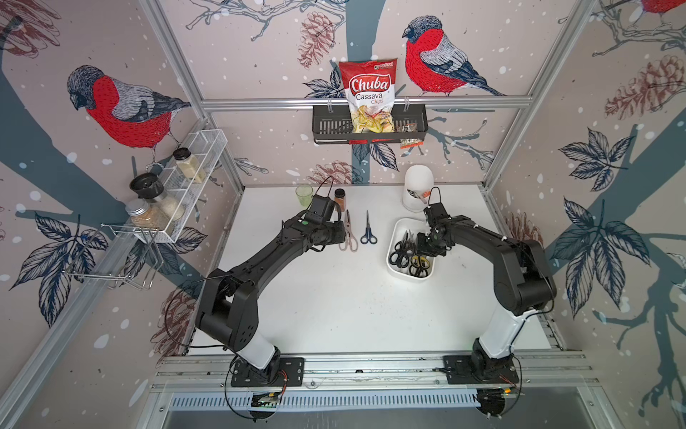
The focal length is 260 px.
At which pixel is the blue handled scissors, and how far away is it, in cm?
(368, 237), 103.7 cm
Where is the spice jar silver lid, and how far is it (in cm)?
(158, 221), 63.5 cm
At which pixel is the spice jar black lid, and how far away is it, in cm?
(186, 161), 74.2 cm
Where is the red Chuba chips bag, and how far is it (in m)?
(369, 88), 0.824 m
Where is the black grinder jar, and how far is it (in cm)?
(168, 203), 68.1 cm
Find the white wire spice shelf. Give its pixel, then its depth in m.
(193, 159), 0.759 m
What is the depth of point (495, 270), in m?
0.533
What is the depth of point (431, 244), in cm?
84.1
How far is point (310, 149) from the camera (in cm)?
115.0
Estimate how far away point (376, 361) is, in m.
0.774
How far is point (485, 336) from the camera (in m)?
0.643
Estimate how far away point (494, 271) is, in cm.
53.4
